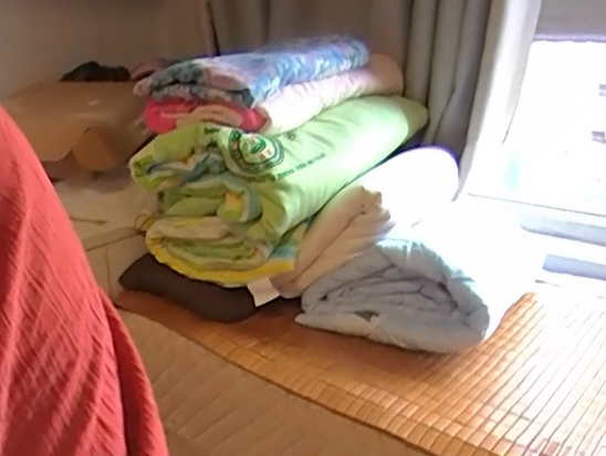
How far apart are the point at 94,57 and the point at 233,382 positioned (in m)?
1.05

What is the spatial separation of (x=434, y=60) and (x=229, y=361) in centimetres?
82.6

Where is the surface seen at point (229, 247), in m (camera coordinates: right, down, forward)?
(-0.125, 0.033, 1.045)

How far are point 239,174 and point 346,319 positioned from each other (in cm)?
29.5

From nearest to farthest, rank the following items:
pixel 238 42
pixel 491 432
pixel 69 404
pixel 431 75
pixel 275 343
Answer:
pixel 69 404, pixel 491 432, pixel 275 343, pixel 431 75, pixel 238 42

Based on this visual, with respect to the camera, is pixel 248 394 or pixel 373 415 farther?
pixel 248 394

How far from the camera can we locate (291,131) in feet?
3.37

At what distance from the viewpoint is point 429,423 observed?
2.546 ft

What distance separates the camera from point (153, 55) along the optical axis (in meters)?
1.59

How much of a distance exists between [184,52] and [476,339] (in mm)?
1084

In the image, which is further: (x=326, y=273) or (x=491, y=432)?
(x=326, y=273)

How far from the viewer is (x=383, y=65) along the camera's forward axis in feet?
4.85

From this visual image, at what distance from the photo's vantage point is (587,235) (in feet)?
4.20

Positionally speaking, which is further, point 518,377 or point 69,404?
point 518,377

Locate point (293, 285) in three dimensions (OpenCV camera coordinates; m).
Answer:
(-0.016, 0.098, 1.058)

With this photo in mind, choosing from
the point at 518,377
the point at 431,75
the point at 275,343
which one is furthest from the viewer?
the point at 431,75

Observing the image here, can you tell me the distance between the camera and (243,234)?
1012mm

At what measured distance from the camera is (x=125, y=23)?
1588 mm

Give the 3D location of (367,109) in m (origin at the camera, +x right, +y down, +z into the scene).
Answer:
(0.119, -0.219, 1.137)

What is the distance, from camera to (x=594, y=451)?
737 millimetres

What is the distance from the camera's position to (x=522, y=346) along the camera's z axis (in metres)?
1.00

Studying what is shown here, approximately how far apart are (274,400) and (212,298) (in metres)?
0.29

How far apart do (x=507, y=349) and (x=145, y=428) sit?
811mm
